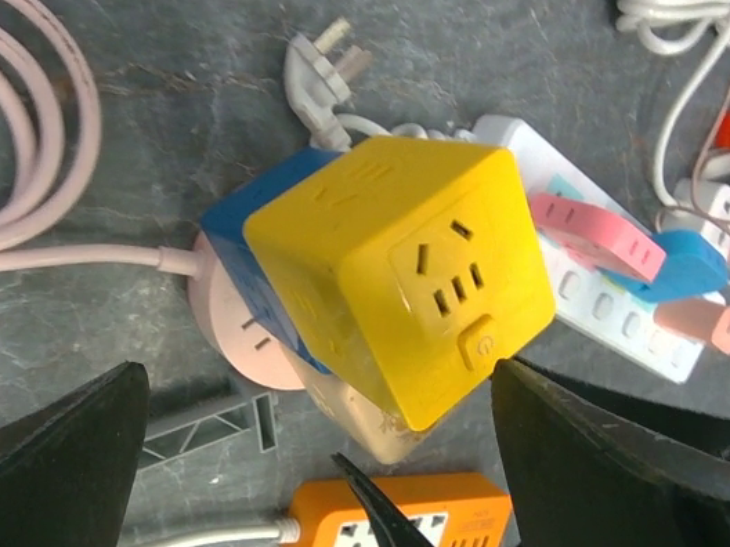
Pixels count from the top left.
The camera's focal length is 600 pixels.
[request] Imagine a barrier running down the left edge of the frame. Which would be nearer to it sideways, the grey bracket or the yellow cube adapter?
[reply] the grey bracket
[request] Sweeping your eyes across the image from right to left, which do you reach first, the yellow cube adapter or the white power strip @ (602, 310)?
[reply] the white power strip
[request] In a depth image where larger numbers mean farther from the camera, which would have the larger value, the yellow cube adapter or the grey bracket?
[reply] the grey bracket
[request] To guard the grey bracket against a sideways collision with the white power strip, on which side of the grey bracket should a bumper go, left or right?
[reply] right
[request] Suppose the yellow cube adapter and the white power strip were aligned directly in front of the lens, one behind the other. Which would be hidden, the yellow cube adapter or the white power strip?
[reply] the white power strip
